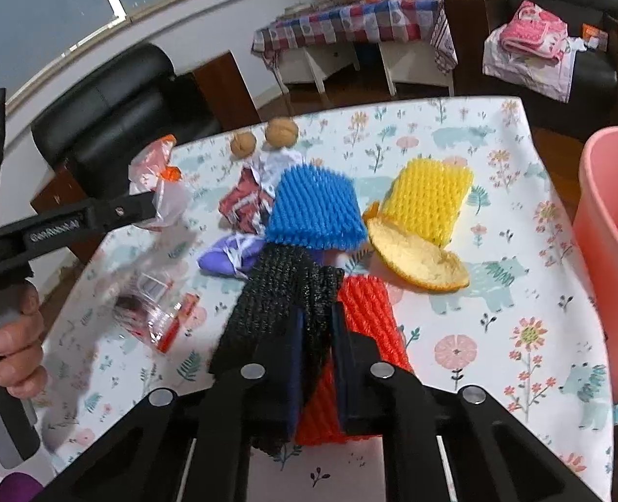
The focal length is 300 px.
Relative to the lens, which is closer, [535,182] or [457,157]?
[535,182]

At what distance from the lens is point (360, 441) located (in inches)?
5.01

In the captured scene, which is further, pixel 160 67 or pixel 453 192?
pixel 160 67

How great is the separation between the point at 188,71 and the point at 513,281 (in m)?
1.144

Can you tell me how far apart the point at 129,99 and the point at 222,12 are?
865 mm

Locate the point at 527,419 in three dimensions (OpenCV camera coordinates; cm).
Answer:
(10.5, 8.5, 10.0)

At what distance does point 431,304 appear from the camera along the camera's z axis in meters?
0.165

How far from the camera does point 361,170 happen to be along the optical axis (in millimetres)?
267

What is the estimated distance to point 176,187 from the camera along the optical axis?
0.201 m

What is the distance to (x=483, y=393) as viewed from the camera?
0.211 feet

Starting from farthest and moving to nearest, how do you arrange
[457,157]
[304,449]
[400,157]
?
1. [400,157]
2. [457,157]
3. [304,449]

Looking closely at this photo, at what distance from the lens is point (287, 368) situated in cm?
8.2

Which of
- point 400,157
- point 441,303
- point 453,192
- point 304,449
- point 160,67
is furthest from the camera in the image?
point 160,67

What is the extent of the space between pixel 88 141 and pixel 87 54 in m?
0.531

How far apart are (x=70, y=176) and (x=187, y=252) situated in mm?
822

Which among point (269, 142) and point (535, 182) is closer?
point (535, 182)

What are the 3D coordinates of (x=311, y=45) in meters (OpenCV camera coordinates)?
(0.007, -1.184, 1.441)

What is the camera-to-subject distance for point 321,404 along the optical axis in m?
0.121

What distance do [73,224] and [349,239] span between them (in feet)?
0.480

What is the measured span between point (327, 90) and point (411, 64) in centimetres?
67.8

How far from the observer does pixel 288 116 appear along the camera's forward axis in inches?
65.52

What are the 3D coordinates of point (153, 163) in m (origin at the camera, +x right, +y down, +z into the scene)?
(-0.120, -0.066, 0.201)

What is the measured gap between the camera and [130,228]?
0.344 m
